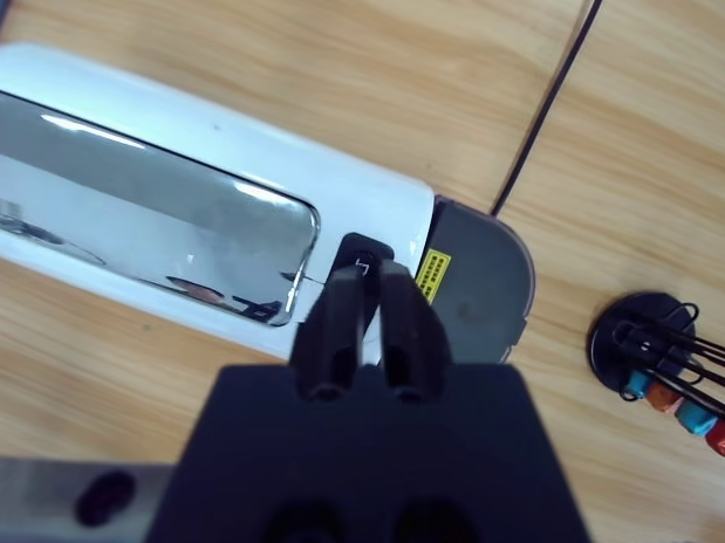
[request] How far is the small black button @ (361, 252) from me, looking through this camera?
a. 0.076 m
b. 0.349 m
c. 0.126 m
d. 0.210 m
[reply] c
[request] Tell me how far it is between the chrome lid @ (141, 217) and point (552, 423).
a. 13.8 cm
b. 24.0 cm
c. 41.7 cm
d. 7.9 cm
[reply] c
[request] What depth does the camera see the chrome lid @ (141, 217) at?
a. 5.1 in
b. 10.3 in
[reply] a
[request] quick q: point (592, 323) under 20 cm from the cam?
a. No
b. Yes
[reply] a
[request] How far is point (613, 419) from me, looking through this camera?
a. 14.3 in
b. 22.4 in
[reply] a
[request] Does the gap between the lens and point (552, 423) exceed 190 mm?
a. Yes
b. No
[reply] a
